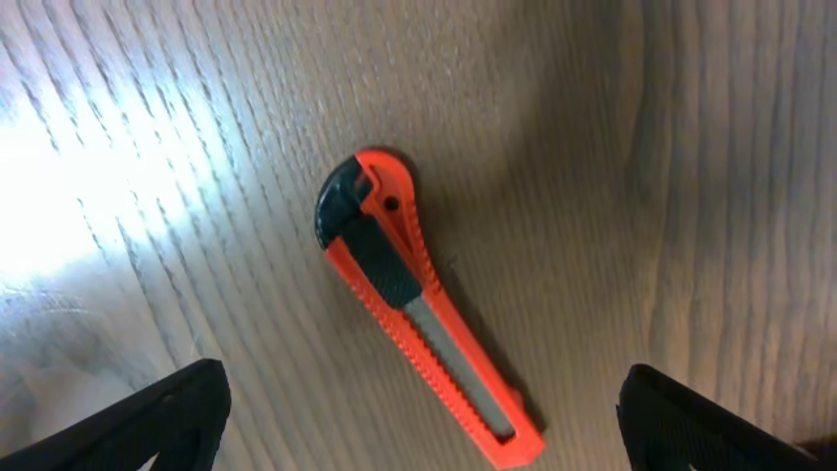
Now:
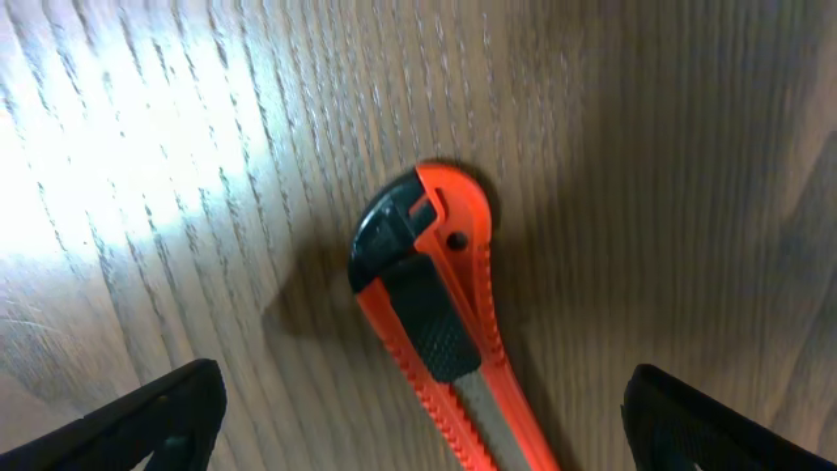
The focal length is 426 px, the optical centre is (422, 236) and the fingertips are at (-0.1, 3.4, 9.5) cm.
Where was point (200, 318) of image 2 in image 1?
[208, 289]
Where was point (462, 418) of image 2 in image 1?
[416, 337]
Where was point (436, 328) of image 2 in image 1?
[384, 267]
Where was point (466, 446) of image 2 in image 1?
[423, 361]
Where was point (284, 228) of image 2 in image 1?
[265, 211]
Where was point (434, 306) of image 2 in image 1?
[381, 250]
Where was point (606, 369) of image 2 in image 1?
[521, 293]
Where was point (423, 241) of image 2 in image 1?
[366, 204]
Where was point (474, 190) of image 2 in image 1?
[397, 164]
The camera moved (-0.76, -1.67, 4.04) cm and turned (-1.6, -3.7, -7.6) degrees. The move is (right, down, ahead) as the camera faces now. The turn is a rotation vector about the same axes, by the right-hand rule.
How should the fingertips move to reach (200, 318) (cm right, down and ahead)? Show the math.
In image 1: (208, 289)
Lens distortion: small
With the camera's turn undone = (208, 289) rotated by (1.6, 3.7, 7.6) degrees = (238, 250)
Shift in y = 250 - 318 = -68 px
Pixels from centre = 250 - 236 = 14 px
Depth = (focal length * move down - pixels from centre * move ahead) / shift = (426 * (-1.67) - 14 * 4.04) / (-68) = (-711.42 - 56.56) / (-68) = -767.98 / (-68) = 11.3 cm
Right of the camera = (x - centre x) * depth / focal length = (200 - 422) * 11.3 / 426 = -5.9 cm
Down from the camera = (y - centre y) * depth / focal length = (318 - 236) * 11.3 / 426 = 2.2 cm
Offset = (right, down, depth) - fingertips = (-5.9, 2.2, 11.3) - (-0.1, 3.4, 9.5) = (-5.8, -1.2, 1.8) cm
Is that point where the fingertips would close? no
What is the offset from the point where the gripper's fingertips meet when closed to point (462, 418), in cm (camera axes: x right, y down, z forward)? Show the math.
In image 1: (416, 337)
Lens distortion: small
With the camera's turn undone = (416, 337) rotated by (1.6, 3.7, 7.6) degrees = (431, 325)
Shift in y = 325 - 418 = -93 px
Pixels from centre = 325 - 236 = 89 px
Depth = (focal length * move down - pixels from centre * move ahead) / shift = (426 * (-1.67) - 89 * 4.04) / (-93) = (-711.42 - 359.56) / (-93) = -1070.98 / (-93) = 11.5 cm
Right of the camera = (x - centre x) * depth / focal length = (462 - 422) * 11.5 / 426 = 1.1 cm
Down from the camera = (y - centre y) * depth / focal length = (418 - 236) * 11.5 / 426 = 4.9 cm
Offset = (right, down, depth) - fingertips = (1.1, 4.9, 11.5) - (-0.1, 3.4, 9.5) = (1.2, 1.5, 2.0) cm
Is that point where the fingertips would close? no
